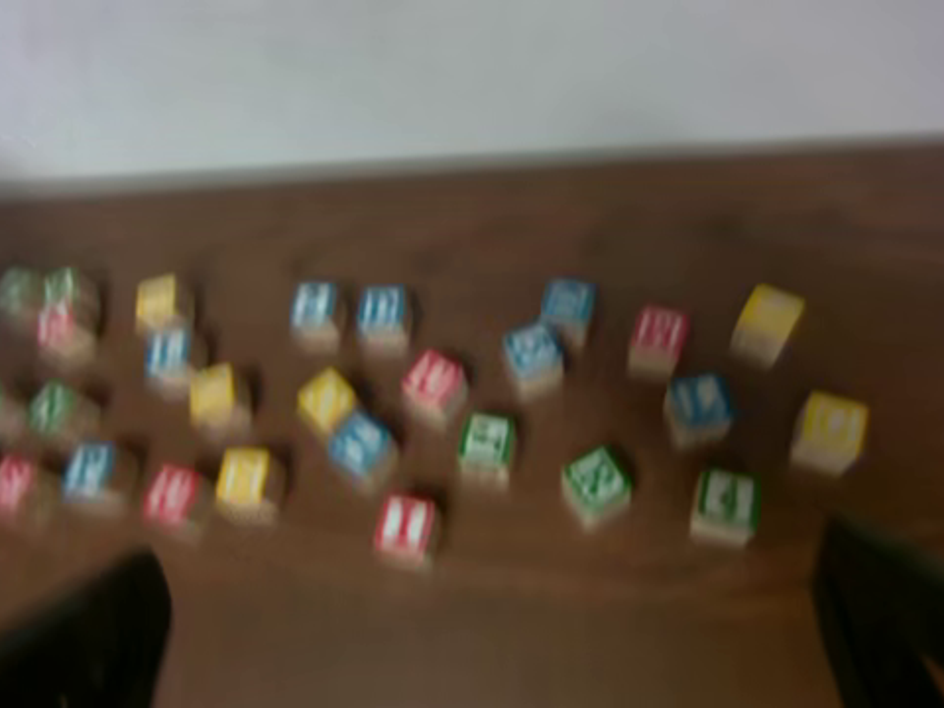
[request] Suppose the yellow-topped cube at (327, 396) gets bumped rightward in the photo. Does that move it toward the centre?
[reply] Yes
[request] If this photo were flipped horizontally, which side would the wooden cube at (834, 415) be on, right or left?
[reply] Left
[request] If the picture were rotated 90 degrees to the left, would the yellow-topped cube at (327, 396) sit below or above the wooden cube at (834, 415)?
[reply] Below
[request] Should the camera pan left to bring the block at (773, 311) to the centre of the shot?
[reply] No
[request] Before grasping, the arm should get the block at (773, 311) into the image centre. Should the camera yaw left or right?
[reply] Right
